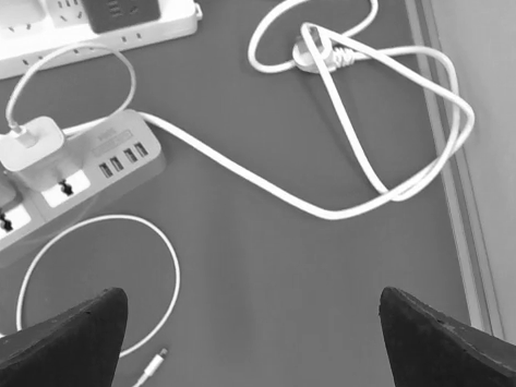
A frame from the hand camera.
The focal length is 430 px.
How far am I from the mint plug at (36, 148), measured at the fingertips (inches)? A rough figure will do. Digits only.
8
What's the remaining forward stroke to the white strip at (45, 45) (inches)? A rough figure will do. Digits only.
10
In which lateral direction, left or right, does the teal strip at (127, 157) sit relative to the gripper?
left
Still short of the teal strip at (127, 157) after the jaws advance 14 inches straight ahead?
no
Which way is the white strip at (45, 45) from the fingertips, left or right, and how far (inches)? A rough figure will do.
left by 7
